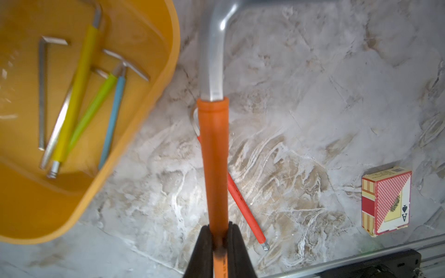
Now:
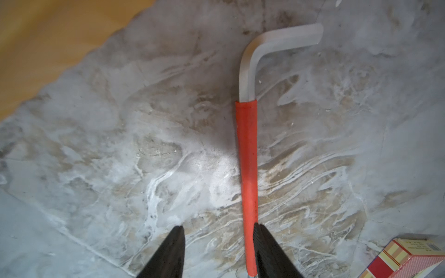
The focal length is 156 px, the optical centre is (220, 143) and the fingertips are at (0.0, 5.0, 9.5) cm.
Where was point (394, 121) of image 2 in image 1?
[292, 106]
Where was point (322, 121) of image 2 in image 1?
[249, 125]
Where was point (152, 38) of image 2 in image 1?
[151, 127]
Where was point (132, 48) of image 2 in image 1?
[144, 135]
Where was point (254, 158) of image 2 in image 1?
[225, 157]
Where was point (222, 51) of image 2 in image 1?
[182, 118]
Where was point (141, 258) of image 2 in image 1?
[183, 256]
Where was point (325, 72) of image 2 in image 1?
[235, 103]
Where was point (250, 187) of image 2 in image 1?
[228, 179]
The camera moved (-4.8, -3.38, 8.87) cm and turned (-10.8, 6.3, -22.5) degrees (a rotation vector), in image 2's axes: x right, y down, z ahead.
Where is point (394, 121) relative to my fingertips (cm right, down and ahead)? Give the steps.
Match in image 1: (292, 106)
Lens distortion: small
Corrected for the turn = (292, 106) rotated by (10.8, -6.3, 22.5) degrees = (289, 104)
Disparity in x = 289 - 394 = -105 px
Pixels from centre = 289 - 220 = 69 px
Depth = (focal length * move right - pixels from centre * move ahead) / disparity = (156 * (-4.8) - 69 * 8.87) / (-105) = (-748.8 - 612.03) / (-105) = -1360.83 / (-105) = 13.0 cm
Right of the camera = (x - centre x) * depth / focal length = (394 - 220) * 13.0 / 156 = 14.5 cm
Down from the camera = (y - centre y) * depth / focal length = (121 - 143) * 13.0 / 156 = -1.8 cm
From the fingertips = (right, down, depth) - fingertips = (14.5, -1.8, 13.0) - (0.0, 5.0, 9.5) = (14.5, -6.8, 3.5) cm
Would the fingertips close on that exact spot? no
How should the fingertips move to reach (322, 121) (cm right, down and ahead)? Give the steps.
Match in image 1: (249, 125)
Lens distortion: small
Corrected for the turn = (249, 125) rotated by (10.8, -6.3, 22.5) degrees = (243, 105)
Disparity in x = 243 - 322 = -79 px
Pixels from centre = 243 - 220 = 23 px
Depth = (focal length * move right - pixels from centre * move ahead) / disparity = (156 * (-4.8) - 23 * 8.87) / (-79) = (-748.8 - 204.01) / (-79) = -952.81 / (-79) = 12.1 cm
Right of the camera = (x - centre x) * depth / focal length = (322 - 220) * 12.1 / 156 = 7.9 cm
Down from the camera = (y - centre y) * depth / focal length = (121 - 143) * 12.1 / 156 = -1.7 cm
From the fingertips = (right, down, depth) - fingertips = (7.9, -1.7, 12.1) - (0.0, 5.0, 9.5) = (7.9, -6.7, 2.6) cm
Would the fingertips close on that exact spot? no
